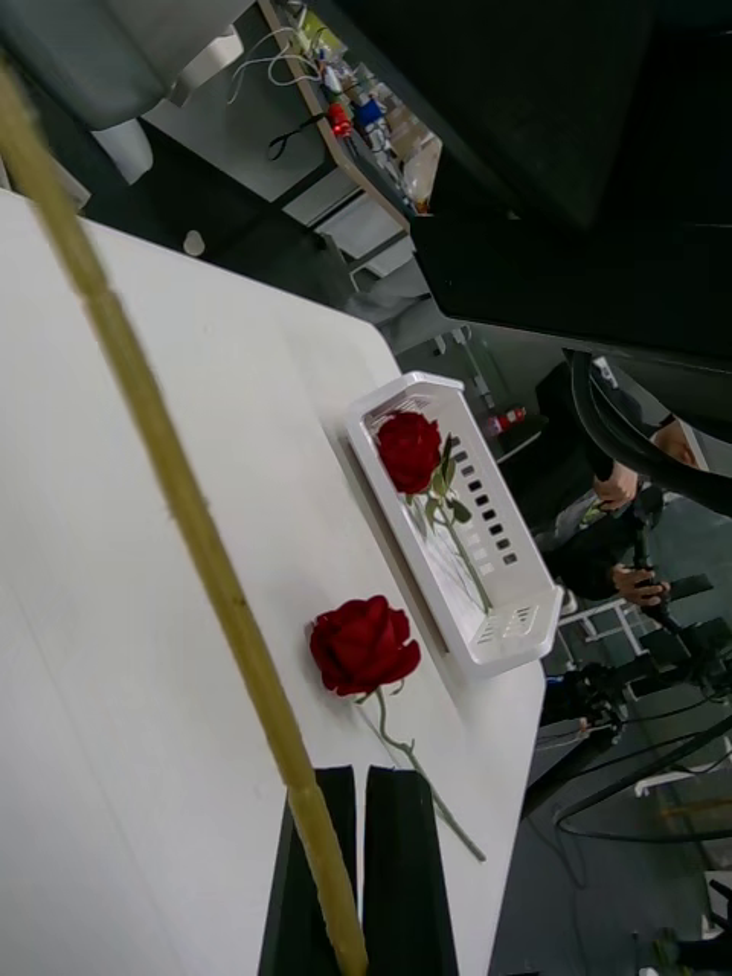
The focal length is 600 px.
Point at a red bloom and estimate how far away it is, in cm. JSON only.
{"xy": [354, 645], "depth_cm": 48.0}
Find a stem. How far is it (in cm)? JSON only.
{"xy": [382, 729], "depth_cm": 53.3}
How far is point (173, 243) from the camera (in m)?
2.182
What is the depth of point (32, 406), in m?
0.361
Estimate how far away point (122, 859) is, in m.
0.289
